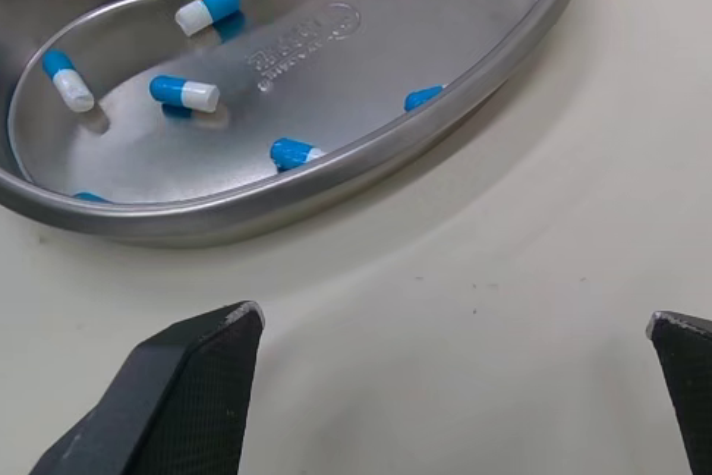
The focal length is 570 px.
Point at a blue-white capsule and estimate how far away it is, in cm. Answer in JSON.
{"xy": [172, 91], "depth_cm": 15.7}
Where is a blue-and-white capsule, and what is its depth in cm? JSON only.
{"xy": [57, 66], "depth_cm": 15.8}
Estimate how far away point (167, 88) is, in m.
0.157
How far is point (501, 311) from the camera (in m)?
0.132
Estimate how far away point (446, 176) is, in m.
0.149
